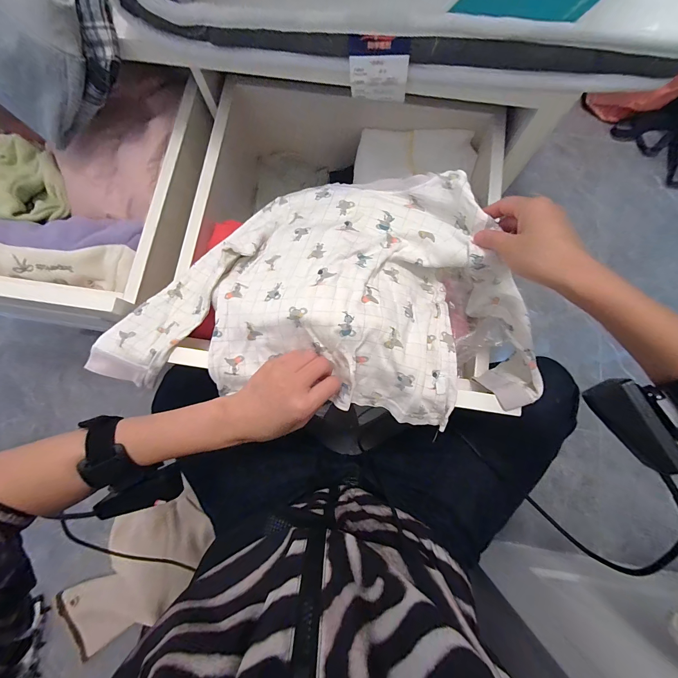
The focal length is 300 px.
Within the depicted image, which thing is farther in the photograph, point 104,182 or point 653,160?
point 653,160

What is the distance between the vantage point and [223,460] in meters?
0.506

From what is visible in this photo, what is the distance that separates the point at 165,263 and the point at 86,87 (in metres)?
0.248

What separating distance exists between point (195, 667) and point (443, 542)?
13.61 inches

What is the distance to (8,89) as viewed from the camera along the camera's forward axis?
0.422 metres

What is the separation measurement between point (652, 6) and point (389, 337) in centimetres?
45.1

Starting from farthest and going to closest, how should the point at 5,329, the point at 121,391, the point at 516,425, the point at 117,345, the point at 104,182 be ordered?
the point at 5,329
the point at 121,391
the point at 104,182
the point at 516,425
the point at 117,345

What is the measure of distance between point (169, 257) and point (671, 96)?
47.58 inches

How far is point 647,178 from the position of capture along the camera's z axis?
0.805 m

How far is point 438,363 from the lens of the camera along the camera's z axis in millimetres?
336

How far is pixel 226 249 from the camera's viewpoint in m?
0.360

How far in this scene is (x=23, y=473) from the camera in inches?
9.43

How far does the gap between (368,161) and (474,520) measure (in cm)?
60.6

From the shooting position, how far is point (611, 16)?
324mm

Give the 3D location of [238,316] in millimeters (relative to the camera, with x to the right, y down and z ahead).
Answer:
(-114, -26, 344)

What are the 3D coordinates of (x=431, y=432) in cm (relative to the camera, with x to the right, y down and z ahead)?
(14.6, 14.6, 47.8)

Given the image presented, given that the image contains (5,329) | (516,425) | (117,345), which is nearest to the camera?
(117,345)

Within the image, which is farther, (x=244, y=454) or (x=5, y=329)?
(x=5, y=329)

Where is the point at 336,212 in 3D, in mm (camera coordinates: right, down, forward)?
(-3, -159, 382)

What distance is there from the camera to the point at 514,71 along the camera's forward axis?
1.246 ft

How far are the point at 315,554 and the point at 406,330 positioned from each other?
0.219 metres

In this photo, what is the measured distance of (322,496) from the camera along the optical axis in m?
0.420

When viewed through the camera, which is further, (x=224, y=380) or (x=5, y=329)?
(x=5, y=329)
